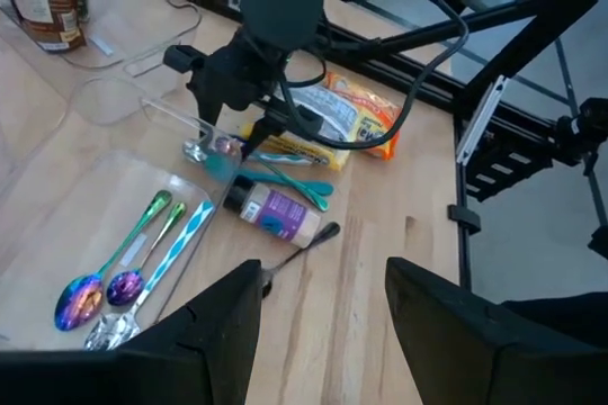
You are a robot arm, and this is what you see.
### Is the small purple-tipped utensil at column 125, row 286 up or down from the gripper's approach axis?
Down

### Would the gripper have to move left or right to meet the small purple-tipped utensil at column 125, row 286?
Left

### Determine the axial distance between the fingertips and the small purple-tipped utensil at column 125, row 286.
0.212 m

